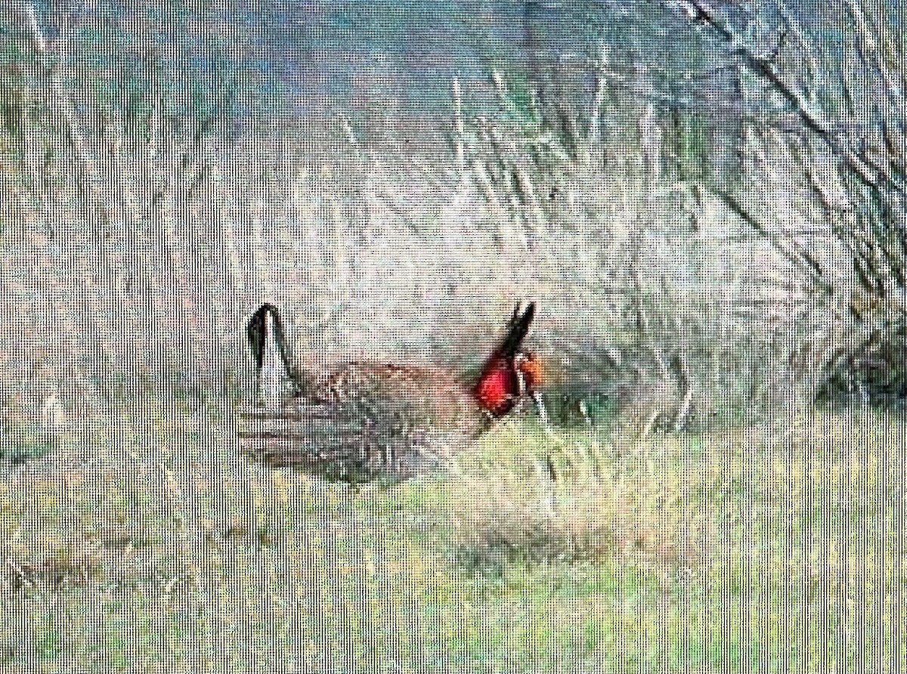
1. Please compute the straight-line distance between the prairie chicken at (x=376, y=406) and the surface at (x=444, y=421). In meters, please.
0.09 m.
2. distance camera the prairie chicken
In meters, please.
2.18 m.
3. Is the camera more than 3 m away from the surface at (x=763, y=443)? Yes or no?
No.
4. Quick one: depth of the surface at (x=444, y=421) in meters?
2.20 m.
